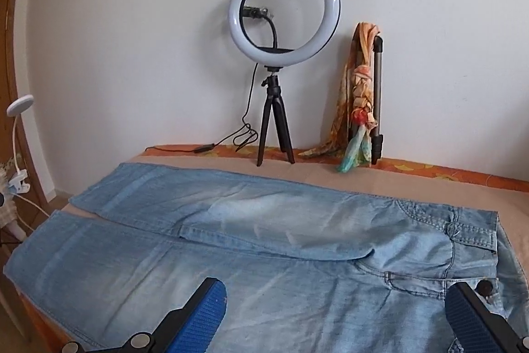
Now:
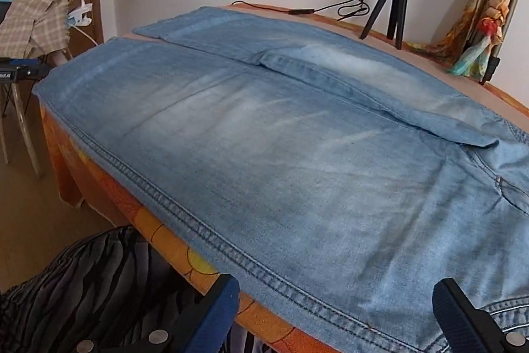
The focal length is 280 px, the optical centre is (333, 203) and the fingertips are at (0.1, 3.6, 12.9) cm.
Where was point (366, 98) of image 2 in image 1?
[265, 250]
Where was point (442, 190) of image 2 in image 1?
[337, 307]
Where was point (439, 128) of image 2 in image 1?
[325, 256]
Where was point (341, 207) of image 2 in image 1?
[266, 349]
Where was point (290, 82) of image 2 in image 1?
[207, 249]
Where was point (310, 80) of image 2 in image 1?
[221, 244]
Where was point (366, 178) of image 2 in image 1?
[278, 321]
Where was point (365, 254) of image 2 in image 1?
out of view
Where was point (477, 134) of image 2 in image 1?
[355, 250]
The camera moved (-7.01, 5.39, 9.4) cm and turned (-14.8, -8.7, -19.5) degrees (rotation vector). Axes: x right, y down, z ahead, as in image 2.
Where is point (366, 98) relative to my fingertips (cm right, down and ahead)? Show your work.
Same point in image 1: (265, 250)
Lens distortion: too large to triangulate
Estimated depth ≈ 28.2 cm
Right of the camera ≈ 3.5 cm
Down from the camera ≈ -11.2 cm
From the fingertips = (right, down, depth) - fingertips = (3.5, -11.2, 28.2) - (0.1, 3.6, 12.9) = (3.4, -14.8, 15.3) cm
Between the fingers? no
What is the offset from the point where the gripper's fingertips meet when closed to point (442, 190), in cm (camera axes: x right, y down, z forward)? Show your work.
Same point in image 1: (337, 307)
Lens distortion: too large to triangulate
Estimated depth ≈ 23.2 cm
Right of the camera ≈ 9.6 cm
Down from the camera ≈ -1.2 cm
From the fingertips = (right, down, depth) - fingertips = (9.6, -1.2, 23.2) - (0.1, 3.6, 12.9) = (9.5, -4.8, 10.3) cm
Between the fingers? no
